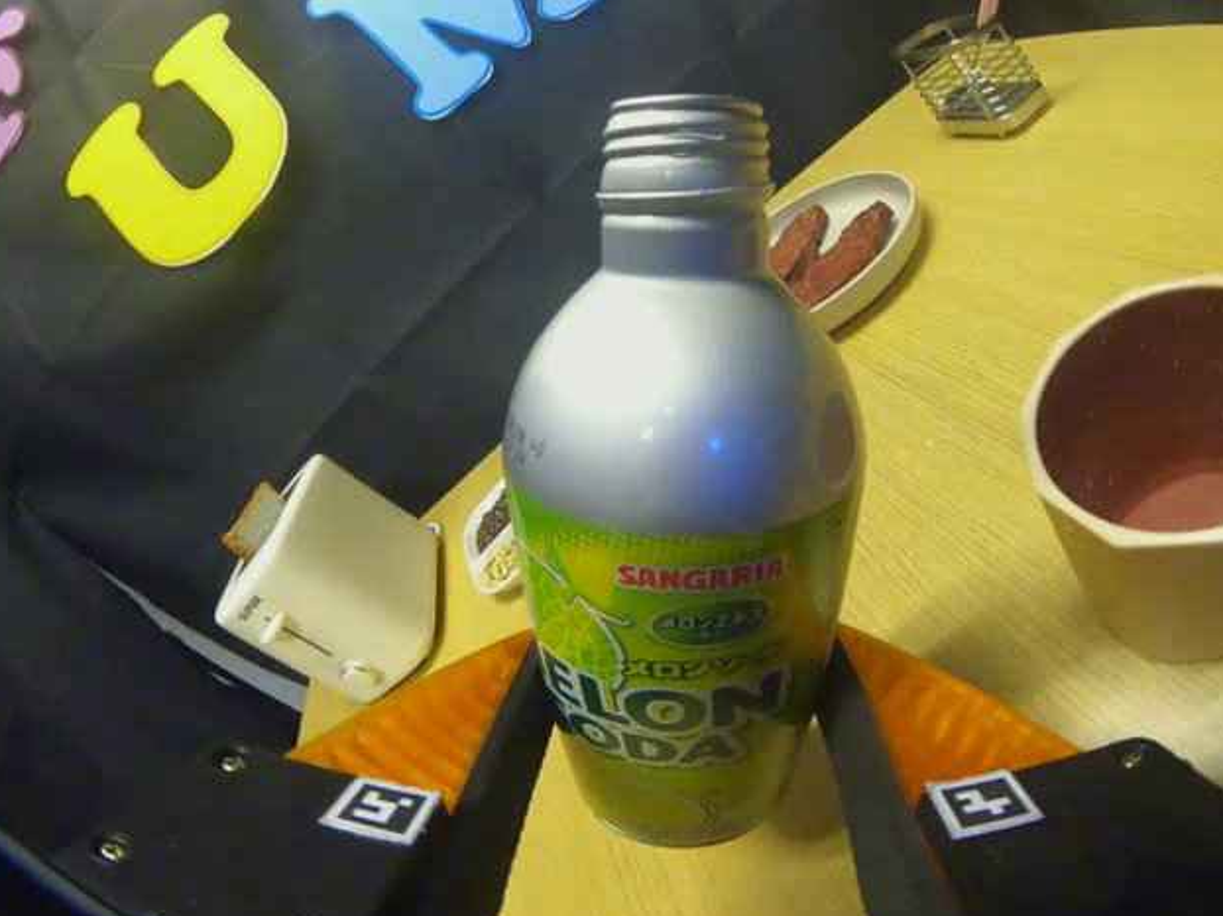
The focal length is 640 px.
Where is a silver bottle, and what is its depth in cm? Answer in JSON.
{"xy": [681, 478], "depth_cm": 8.4}
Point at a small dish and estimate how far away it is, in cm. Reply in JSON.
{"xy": [490, 537], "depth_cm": 45.5}
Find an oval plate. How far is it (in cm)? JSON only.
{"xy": [846, 240], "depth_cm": 45.7}
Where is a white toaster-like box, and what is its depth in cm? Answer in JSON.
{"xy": [337, 578], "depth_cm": 36.9}
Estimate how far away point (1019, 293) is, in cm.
31.8
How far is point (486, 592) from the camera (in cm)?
41.6
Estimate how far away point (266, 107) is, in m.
0.557
